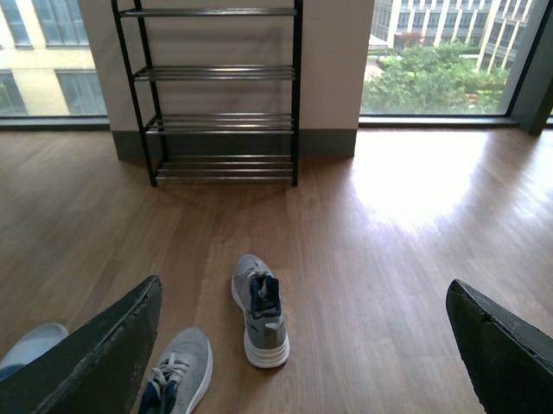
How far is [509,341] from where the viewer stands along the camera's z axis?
0.246 ft

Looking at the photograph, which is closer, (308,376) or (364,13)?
(308,376)

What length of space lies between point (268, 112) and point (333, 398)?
913 mm

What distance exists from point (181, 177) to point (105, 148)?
0.45 m

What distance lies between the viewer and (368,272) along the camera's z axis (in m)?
0.81

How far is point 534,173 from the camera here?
1191 millimetres

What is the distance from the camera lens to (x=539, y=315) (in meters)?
0.71

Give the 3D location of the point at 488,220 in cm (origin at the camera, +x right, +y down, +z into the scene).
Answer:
(60.6, 2.7, 97.6)

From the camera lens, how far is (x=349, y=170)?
4.005ft

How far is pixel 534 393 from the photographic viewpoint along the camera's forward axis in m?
0.07

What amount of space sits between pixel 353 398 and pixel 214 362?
0.25 m

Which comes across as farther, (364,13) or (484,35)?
(484,35)

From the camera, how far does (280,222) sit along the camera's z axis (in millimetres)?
970

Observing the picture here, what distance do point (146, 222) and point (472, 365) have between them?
977mm

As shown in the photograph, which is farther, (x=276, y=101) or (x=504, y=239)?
(x=276, y=101)

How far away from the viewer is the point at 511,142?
1412mm

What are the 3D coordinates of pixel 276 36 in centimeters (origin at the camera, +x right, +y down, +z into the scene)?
(0.1, -53.2, 104.1)

